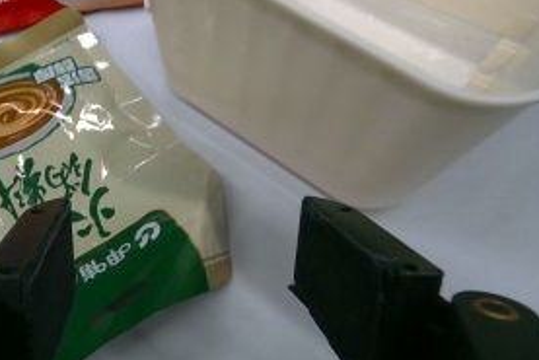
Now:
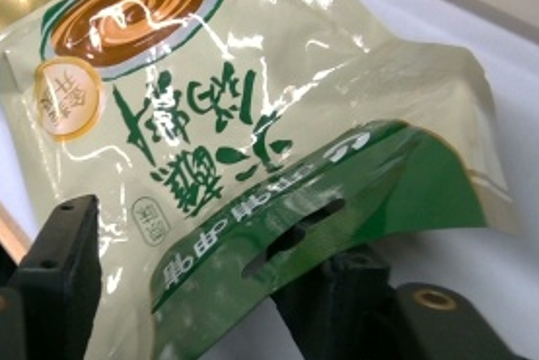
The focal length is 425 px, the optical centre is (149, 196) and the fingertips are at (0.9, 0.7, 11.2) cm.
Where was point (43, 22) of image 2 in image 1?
out of view
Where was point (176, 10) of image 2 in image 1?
[38, 115]
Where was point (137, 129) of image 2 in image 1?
[7, 198]
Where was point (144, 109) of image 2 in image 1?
[14, 184]
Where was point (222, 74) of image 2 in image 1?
[69, 161]
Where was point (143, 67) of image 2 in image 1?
[13, 154]
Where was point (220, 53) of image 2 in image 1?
[69, 147]
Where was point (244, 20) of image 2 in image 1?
[85, 125]
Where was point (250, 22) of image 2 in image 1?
[89, 127]
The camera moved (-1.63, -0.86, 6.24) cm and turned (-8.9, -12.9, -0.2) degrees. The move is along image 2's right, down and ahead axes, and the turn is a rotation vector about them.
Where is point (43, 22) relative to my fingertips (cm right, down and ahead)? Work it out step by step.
In image 1: out of view, so can't triangulate
Depth ~ 15.5 cm
Right of the camera = (x - centre x) * depth / focal length = (43 - 149) * 15.5 / 425 = -3.9 cm
Down from the camera = (y - centre y) * depth / focal length = (22 - 196) * 15.5 / 425 = -6.3 cm
Offset = (right, down, depth) - fingertips = (-3.9, -6.3, 15.5) - (0.9, 0.7, 11.2) = (-4.8, -7.0, 4.3) cm
Would the fingertips close on that exact spot? no
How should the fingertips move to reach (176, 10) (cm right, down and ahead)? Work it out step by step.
In image 1: (38, 115)
Lens distortion: small
Without the rotation = (38, 115) rotated by (8.9, 12.9, 0.2) degrees = (134, 47)
Parallax in x = 134 - 176 = -42 px
Pixels from centre = 134 - 149 = -15 px
Depth = (focal length * move right - pixels from centre * move ahead) / parallax = (425 * (-1.63) - (-15) * 6.24) / (-42) = (-692.75 - (-93.6)) / (-42) = -599.15 / (-42) = 14.3 cm
Right of the camera = (x - centre x) * depth / focal length = (176 - 149) * 14.3 / 425 = 0.9 cm
Down from the camera = (y - centre y) * depth / focal length = (10 - 196) * 14.3 / 425 = -6.3 cm
Offset = (right, down, depth) - fingertips = (0.9, -6.3, 14.3) - (0.9, 0.7, 11.2) = (0.0, -7.0, 3.1) cm
Would the fingertips close on that exact spot? no
